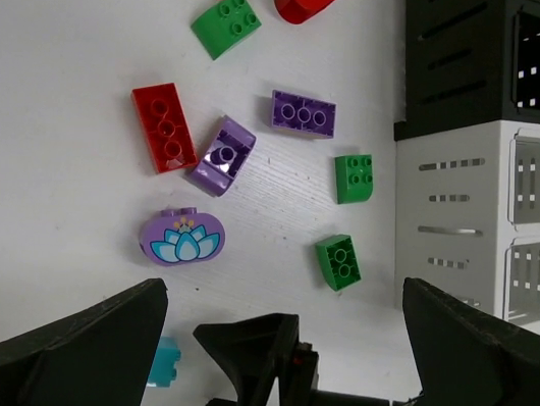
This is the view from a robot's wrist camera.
- Operator check: the red brick located at (162, 125) left or right of TCP?
= left
- Range to the red brick located at (162, 125) in meters?
= 0.305
